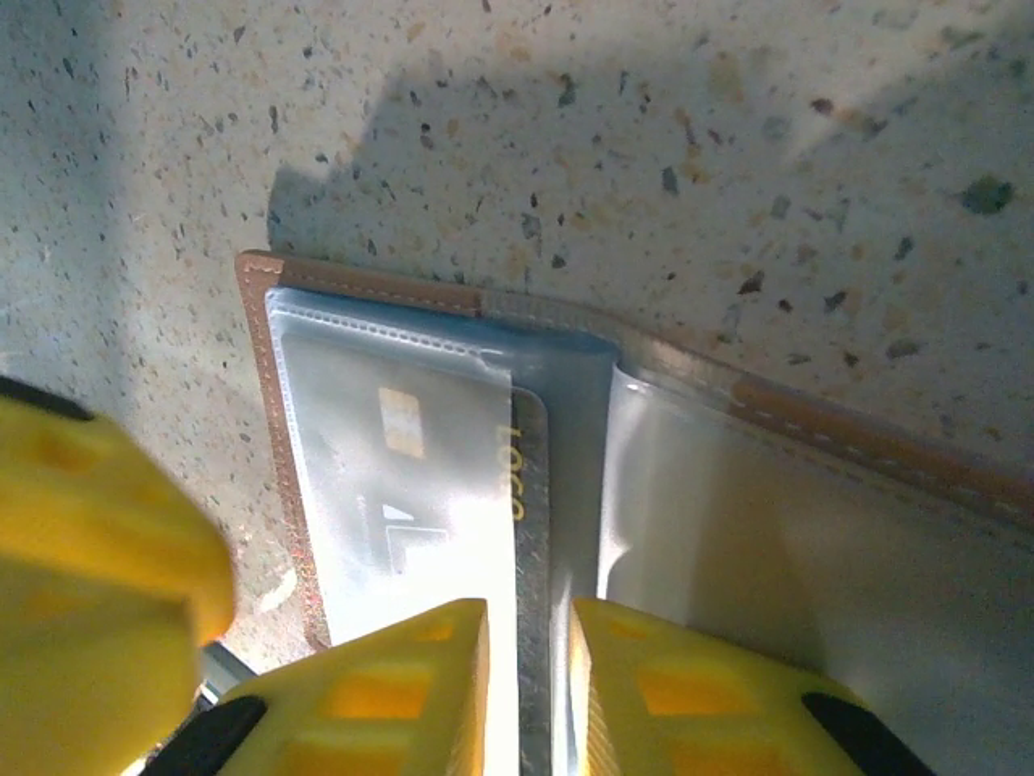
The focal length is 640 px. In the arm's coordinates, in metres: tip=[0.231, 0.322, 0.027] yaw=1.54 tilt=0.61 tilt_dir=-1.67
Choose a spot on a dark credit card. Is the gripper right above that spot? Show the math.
Dark credit card: pixel (532, 471)
Going straight down, the gripper lands at: (543, 613)
Error right in the picture ≈ -0.002 m
Error up in the picture ≈ 0.025 m
Picture right, in the arm's axes = (cos(yaw), sin(yaw)) = (cos(1.54), sin(1.54)) = (0.031, 1.000)
Picture up, in the arm's axes = (-sin(yaw), cos(yaw)) = (-1.000, 0.031)
Move = error right · picture right + error up · picture up = -0.002 · (0.031, 1.000) + 0.025 · (-1.000, 0.031) = (-0.025, -0.001) m
Target = tip + move = (0.231, 0.322) + (-0.025, -0.001) = (0.206, 0.321) m
Length of the move = √((-0.025)² + (-0.001)²) = 0.025 m
Lined up (within 0.02 m)? 0.025 ≥ 0.02, so no
